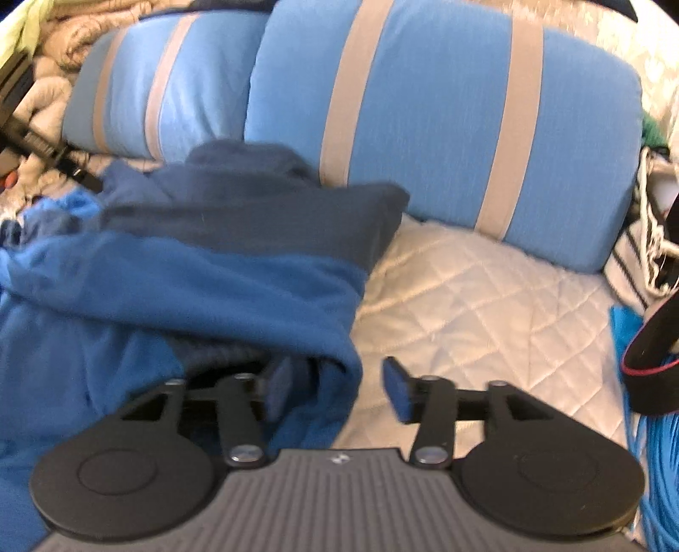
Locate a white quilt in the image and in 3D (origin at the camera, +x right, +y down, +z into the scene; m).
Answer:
[480, 306], at (0.132, 0.018, 0.270)

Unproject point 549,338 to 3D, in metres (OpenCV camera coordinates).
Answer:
(0.205, 0.050, 0.251)

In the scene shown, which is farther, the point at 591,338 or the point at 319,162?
the point at 319,162

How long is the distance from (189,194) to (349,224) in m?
0.200

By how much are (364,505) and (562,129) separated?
16.19 inches

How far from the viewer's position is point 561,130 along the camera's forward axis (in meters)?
0.269

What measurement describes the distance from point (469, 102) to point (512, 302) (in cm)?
23.7

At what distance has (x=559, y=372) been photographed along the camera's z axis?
0.732 ft

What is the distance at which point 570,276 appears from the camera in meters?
0.328

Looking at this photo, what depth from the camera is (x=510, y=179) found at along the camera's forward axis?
0.321 metres

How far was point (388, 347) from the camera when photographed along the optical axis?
24.4cm

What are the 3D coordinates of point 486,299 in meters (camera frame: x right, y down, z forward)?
(0.143, 0.013, 0.276)

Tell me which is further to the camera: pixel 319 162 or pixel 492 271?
pixel 319 162

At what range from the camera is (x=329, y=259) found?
0.255 metres

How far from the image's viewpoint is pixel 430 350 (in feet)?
0.787

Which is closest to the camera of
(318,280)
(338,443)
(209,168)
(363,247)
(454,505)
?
(454,505)

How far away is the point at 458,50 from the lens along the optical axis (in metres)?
0.287

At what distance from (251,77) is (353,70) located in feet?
0.592

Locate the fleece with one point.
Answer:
(212, 289)
